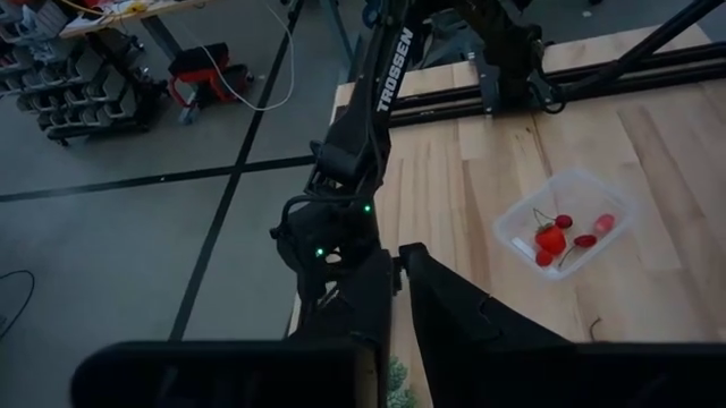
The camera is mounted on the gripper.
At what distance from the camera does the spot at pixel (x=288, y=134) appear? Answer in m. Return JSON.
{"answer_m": 2.33}
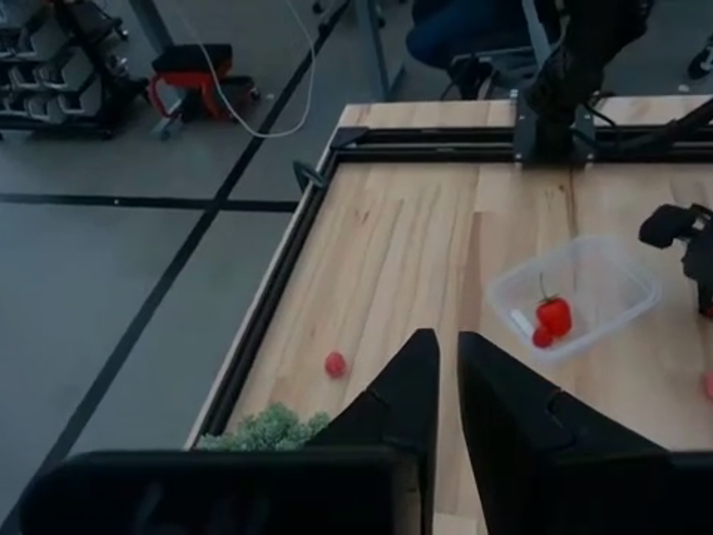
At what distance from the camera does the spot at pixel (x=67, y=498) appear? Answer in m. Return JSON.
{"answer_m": 0.04}
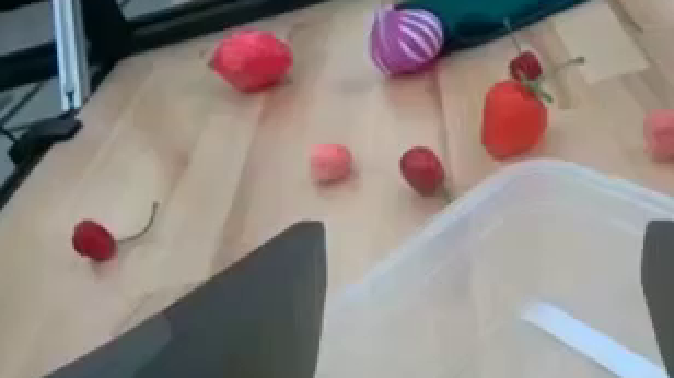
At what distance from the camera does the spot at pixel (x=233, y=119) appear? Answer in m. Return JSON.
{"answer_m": 0.56}
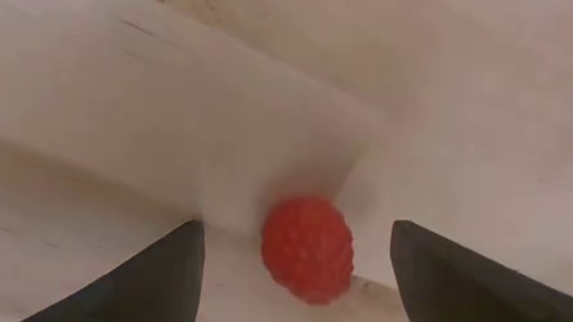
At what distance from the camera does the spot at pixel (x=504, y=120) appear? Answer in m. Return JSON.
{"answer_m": 0.12}
